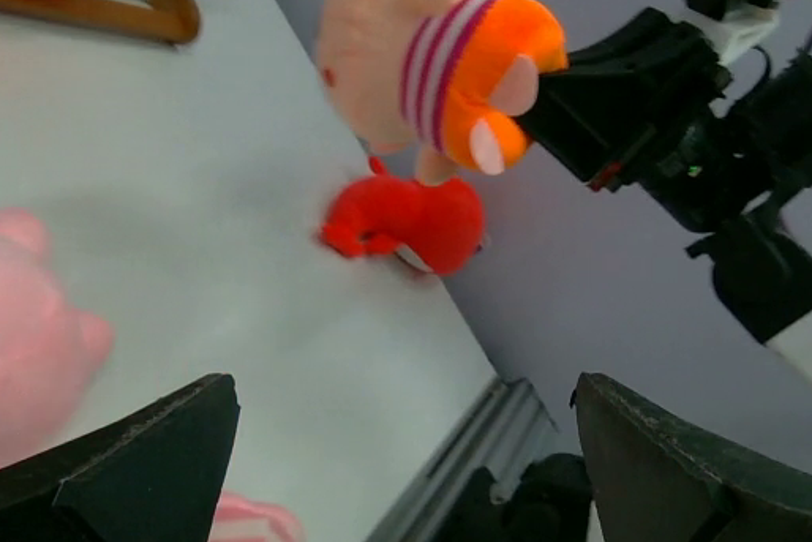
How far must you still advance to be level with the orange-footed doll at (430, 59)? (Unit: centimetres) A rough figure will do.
22 cm

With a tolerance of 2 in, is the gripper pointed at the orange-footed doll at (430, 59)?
yes

